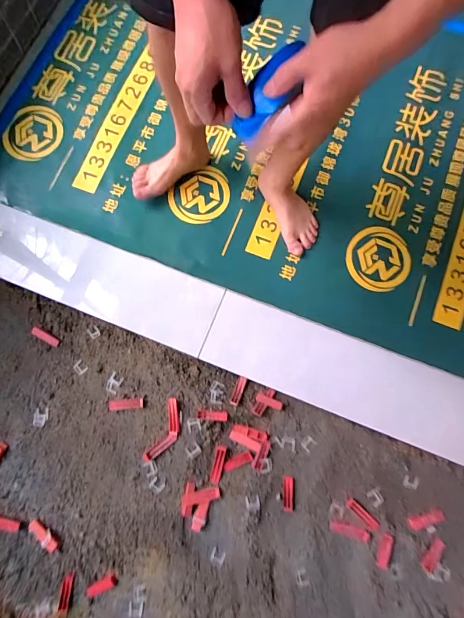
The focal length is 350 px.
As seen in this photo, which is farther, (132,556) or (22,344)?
(22,344)

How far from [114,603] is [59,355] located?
0.59 meters

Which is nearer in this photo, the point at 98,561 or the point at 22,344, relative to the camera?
the point at 98,561

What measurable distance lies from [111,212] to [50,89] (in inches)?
16.96

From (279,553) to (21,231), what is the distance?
1584 millimetres

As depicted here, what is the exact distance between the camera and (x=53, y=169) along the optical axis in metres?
0.94

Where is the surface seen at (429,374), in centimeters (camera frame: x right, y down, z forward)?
(47.1, 15.7, 82.9)

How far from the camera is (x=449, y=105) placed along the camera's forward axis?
3.234 ft

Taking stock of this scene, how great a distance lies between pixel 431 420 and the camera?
0.81m

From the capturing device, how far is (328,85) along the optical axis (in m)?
0.36

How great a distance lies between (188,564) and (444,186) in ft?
3.77

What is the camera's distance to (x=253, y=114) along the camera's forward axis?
42.1 cm

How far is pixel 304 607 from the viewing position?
78.1cm

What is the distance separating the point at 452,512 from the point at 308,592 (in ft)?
1.30

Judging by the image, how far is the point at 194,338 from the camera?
829 millimetres

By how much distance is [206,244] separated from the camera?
0.90 m

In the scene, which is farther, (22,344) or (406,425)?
(22,344)

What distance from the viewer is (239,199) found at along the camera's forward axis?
0.92 meters

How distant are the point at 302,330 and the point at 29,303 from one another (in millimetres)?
705

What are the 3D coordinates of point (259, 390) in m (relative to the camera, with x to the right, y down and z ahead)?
(0.067, 0.204, 0.853)

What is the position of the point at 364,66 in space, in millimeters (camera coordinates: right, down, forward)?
(130, -238, 347)
